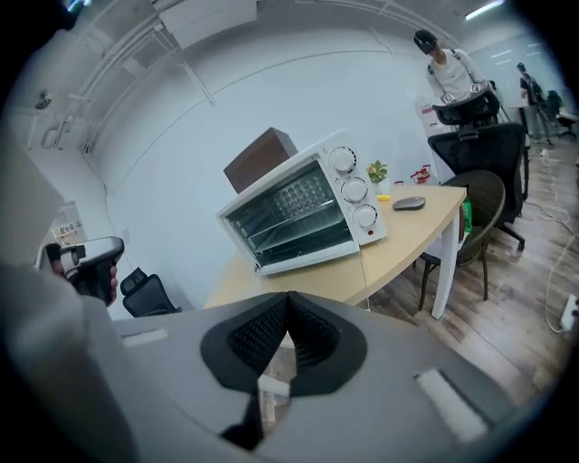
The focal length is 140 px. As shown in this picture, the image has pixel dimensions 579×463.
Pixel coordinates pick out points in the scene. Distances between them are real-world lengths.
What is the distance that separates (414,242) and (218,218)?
53.1cm

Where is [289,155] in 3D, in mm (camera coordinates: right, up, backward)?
(-1, 177, -310)

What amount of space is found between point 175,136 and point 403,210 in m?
1.80

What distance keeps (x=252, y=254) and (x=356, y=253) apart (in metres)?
0.33

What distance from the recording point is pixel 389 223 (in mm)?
350

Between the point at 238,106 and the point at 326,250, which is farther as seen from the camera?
the point at 238,106

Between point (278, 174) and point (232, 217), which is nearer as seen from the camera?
point (278, 174)

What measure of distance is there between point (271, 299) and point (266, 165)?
325mm

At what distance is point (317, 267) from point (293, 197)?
323 millimetres

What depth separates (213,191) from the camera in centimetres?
112.1

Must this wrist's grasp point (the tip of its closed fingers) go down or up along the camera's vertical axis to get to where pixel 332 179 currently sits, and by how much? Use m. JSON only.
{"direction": "up", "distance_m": 0.151}

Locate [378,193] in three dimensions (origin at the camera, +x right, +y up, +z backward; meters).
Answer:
(0.378, 0.143, -0.513)

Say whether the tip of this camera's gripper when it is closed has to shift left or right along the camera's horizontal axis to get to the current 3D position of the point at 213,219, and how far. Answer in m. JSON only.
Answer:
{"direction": "left", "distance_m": 0.706}

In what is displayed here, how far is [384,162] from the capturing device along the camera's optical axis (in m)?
1.20

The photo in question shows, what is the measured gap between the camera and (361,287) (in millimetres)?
237

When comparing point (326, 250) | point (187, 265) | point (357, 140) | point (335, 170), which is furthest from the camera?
point (187, 265)

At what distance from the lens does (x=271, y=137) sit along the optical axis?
29.6 cm

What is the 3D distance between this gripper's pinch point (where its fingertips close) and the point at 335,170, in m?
0.24

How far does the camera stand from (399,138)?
1.15 m

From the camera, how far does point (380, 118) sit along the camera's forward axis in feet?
3.54

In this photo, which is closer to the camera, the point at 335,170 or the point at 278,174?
the point at 335,170

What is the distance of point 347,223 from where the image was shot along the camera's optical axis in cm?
29.9

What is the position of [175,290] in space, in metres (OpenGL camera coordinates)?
(-1.442, -0.797, -1.336)

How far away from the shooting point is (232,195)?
1148mm

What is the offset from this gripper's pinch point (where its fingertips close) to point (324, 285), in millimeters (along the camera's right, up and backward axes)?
(88, -82, -193)

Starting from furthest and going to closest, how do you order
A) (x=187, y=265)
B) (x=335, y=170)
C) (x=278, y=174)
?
1. (x=187, y=265)
2. (x=278, y=174)
3. (x=335, y=170)

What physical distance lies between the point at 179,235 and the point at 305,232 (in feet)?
4.68
